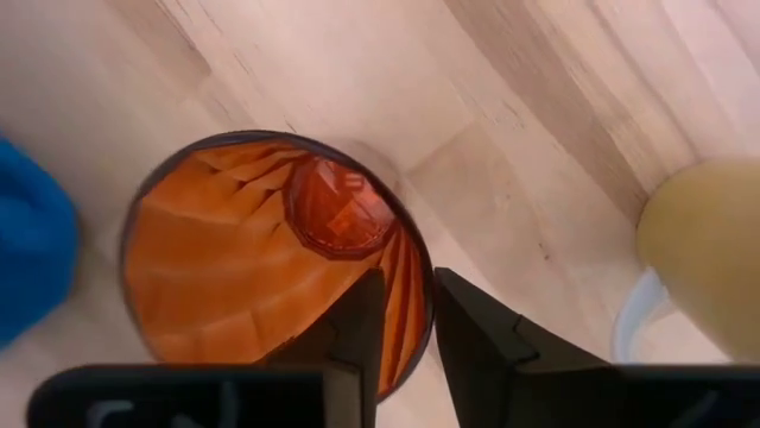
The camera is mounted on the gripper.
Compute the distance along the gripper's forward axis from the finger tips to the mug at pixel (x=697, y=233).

Estimated 2.3 in.

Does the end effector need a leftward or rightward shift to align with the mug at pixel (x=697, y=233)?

Looks like right.

